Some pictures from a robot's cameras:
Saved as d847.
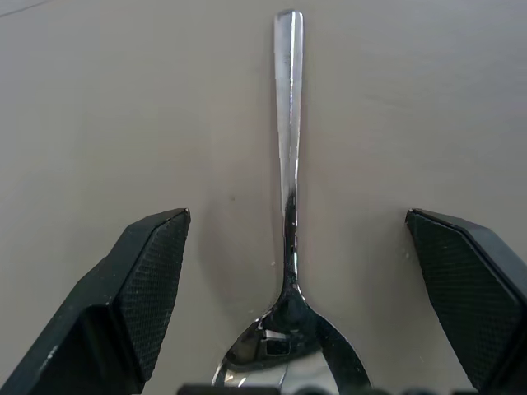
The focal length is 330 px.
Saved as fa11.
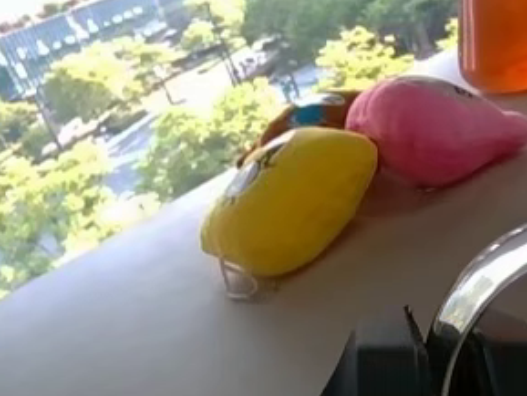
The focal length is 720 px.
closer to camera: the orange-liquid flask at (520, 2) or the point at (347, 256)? The point at (347, 256), by the look of it.
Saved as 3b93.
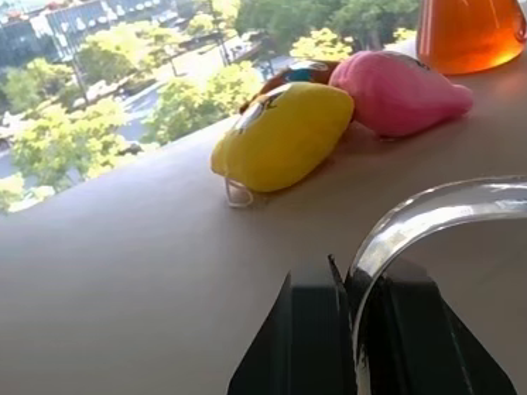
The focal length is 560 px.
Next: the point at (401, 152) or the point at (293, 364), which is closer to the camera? Pretty sure it's the point at (293, 364).
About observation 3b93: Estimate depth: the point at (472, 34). About 46.6 cm from the camera.
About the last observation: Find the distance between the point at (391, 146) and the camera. Approximately 42.6 cm.
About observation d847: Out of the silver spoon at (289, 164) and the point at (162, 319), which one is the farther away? the silver spoon at (289, 164)
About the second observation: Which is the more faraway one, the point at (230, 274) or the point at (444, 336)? It would be the point at (230, 274).
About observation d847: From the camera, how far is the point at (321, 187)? The camera is 10.5 cm from the point at (321, 187).
